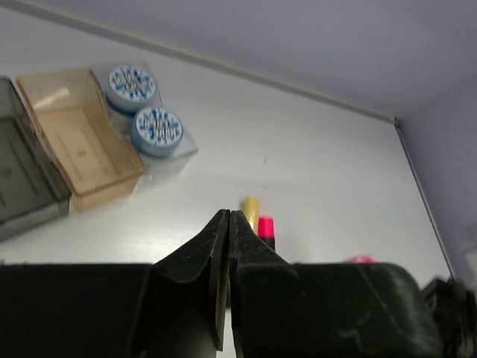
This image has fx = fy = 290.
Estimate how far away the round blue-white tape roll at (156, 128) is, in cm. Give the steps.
True span ≈ 6.1 cm
Edges: (134, 120), (179, 142)
Span in the image = √((179 - 134)² + (142 - 120)²) = 50 px
Depth = focal length · true span / span in the image = 290 · 6.1 / 50 = 35.4 cm
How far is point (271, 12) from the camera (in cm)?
53.3
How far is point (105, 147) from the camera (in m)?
0.398
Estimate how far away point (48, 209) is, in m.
0.294
